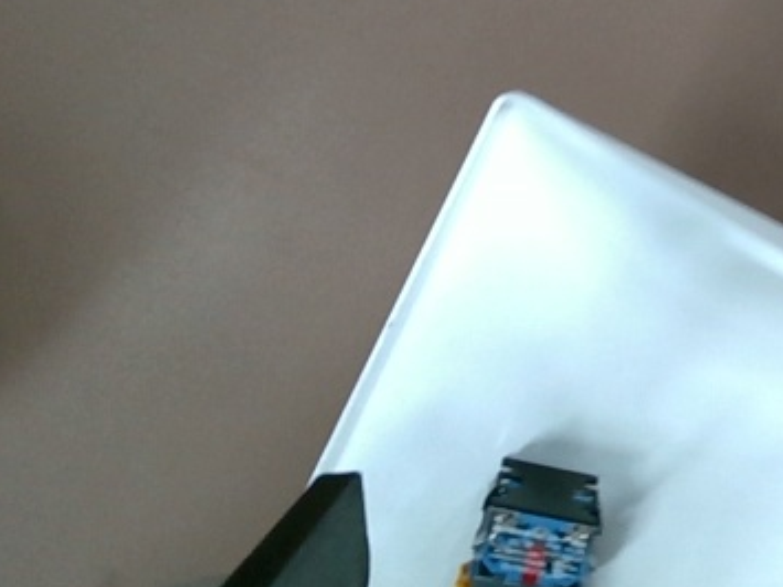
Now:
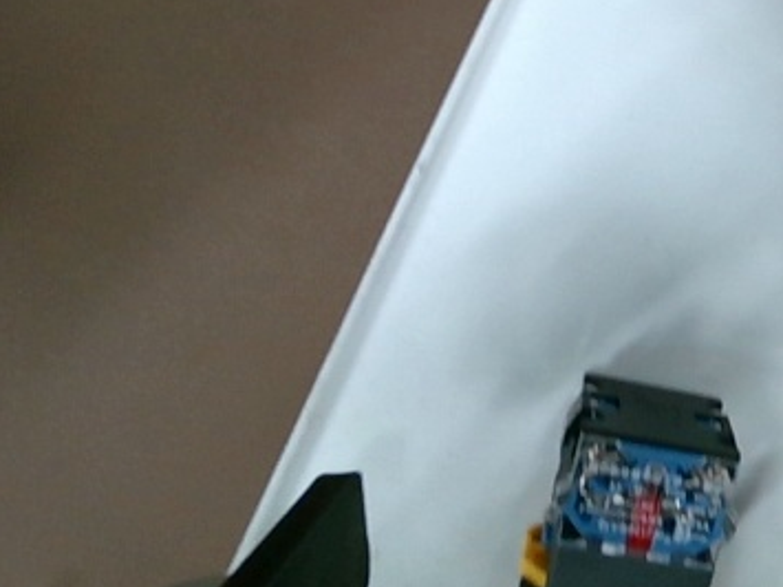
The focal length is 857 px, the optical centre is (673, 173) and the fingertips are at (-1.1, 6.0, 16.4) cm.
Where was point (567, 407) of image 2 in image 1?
[489, 481]
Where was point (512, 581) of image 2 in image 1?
out of view
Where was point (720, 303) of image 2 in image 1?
[598, 413]
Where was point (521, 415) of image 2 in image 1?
[458, 485]
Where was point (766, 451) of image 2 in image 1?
[629, 512]
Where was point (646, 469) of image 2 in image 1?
[534, 530]
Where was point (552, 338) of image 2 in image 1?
[482, 432]
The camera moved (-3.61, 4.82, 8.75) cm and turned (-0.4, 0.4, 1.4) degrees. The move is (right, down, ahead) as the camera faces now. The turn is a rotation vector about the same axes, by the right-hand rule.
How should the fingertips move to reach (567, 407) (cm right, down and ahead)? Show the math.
Match in image 1: (489, 481)
Lens distortion: small
Corrected for the turn = (489, 481) rotated by (0.4, -0.4, -1.4) degrees = (491, 479)
Parallax in x = 491 - 567 = -76 px
Pixels from centre = 491 - 673 = -182 px
Depth = (focal length * move right - pixels from centre * move ahead) / parallax = (857 * (-3.61) - (-182) * 8.75) / (-76) = (-3093.77 - (-1592.5)) / (-76) = -1501.27 / (-76) = 19.8 cm
Right of the camera = (x - centre x) * depth / focal length = (567 - 673) * 19.8 / 857 = -2.4 cm
Down from the camera = (y - centre y) * depth / focal length = (407 - 173) * 19.8 / 857 = 5.4 cm
From the fingertips = (right, down, depth) - fingertips = (-2.4, 5.4, 19.8) - (-1.1, 6.0, 16.4) = (-1.3, -0.6, 3.4) cm
Would closing now pinch that exact spot? no
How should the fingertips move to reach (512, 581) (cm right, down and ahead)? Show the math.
Match in image 1: out of view, so can't triangulate
Estimated depth ~ 20.6 cm
Right of the camera = (x - centre x) * depth / focal length = (512 - 673) * 20.6 / 857 = -3.9 cm
Down from the camera = (y - centre y) * depth / focal length = (581 - 173) * 20.6 / 857 = 9.8 cm
From the fingertips = (right, down, depth) - fingertips = (-3.9, 9.8, 20.6) - (-1.1, 6.0, 16.4) = (-2.8, 3.8, 4.2) cm
Would closing now pinch that exact spot? no
